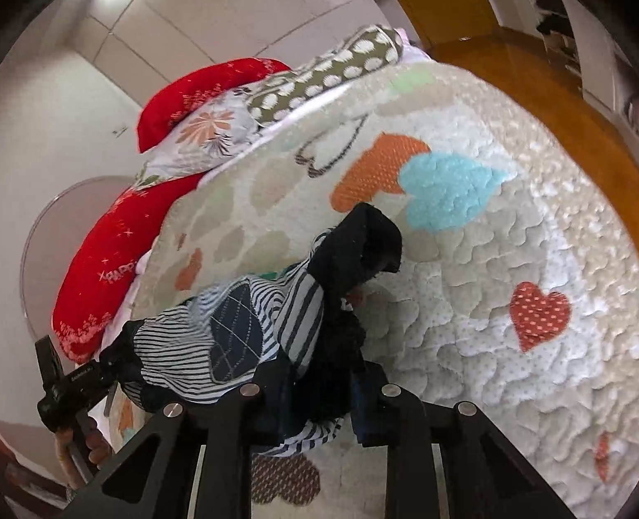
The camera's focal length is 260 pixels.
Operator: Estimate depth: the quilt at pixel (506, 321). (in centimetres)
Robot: I'd estimate 11.7 centimetres.
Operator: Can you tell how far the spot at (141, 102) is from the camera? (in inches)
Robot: Depth: 63.3 inches.
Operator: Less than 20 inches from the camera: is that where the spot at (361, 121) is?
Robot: Yes
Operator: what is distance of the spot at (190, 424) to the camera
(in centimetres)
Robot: 5.8 centimetres.
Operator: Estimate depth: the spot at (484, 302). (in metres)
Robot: I'd say 0.132 metres.
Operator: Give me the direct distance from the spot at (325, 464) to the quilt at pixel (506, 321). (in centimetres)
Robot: Roughly 14.7 centimetres.
